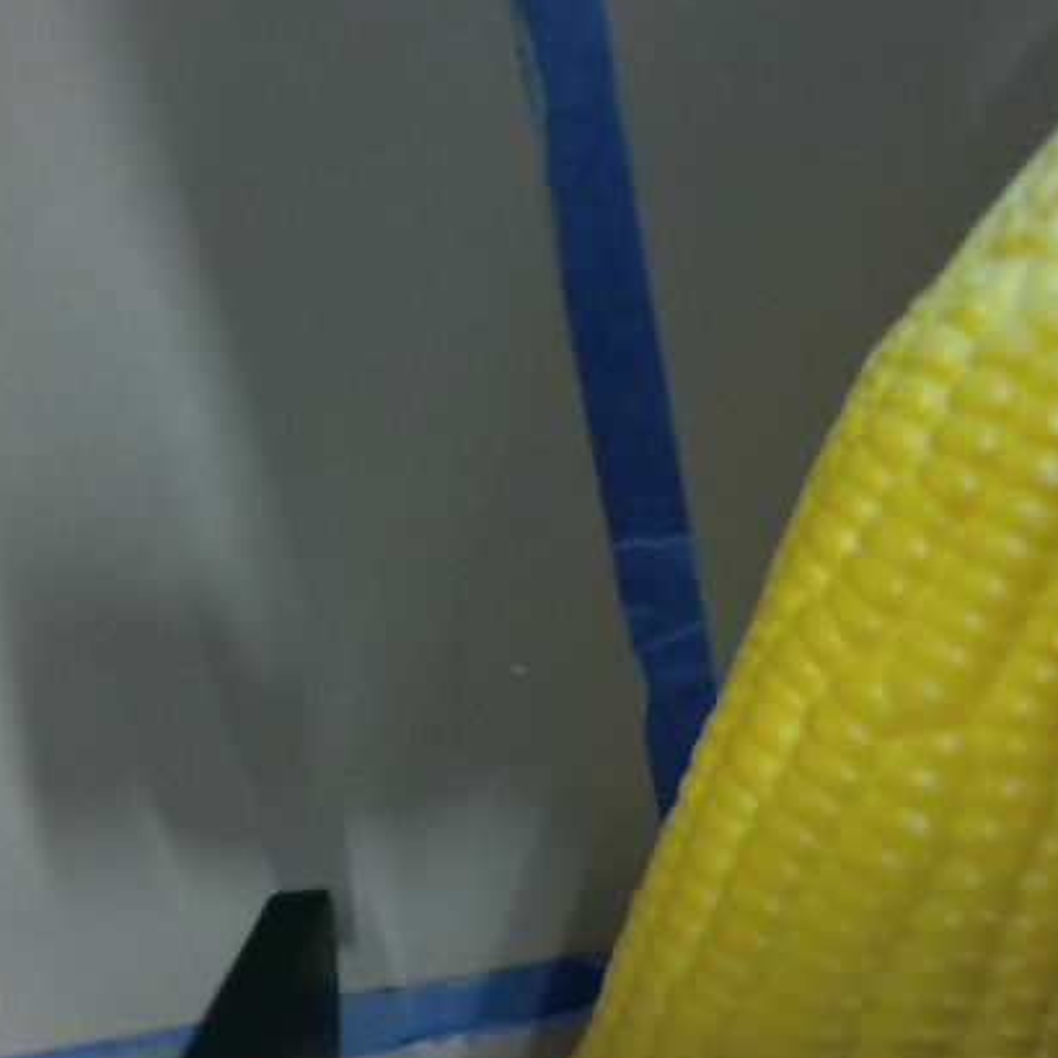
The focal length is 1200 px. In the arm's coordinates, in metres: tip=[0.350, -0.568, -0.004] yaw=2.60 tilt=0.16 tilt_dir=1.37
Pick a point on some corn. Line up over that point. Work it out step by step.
Corn: at (893, 883)
Going straight down, the gripper lands at: (687, 887)
Offset right in the image ≈ 0.014 m
Offset up in the image ≈ 0.028 m
Image right, in the arm's axes = (cos(yaw), sin(yaw)) = (cos(2.60), sin(2.60)) = (-0.857, 0.516)
Image up, in the arm's axes = (-sin(yaw), cos(yaw)) = (-0.516, -0.857)
Move = offset right × image right + offset up × image up = 0.014 × (-0.857, 0.516) + 0.028 × (-0.516, -0.857) = (-0.026, -0.017) m
Goal = tip + move = (0.350, -0.568) + (-0.026, -0.017) = (0.324, -0.585) m
Length of the move = √((-0.026)² + (-0.017)²) = 0.031 m
Lined up to begin with (within 0.02 m)? 0.031 ≥ 0.02, so no
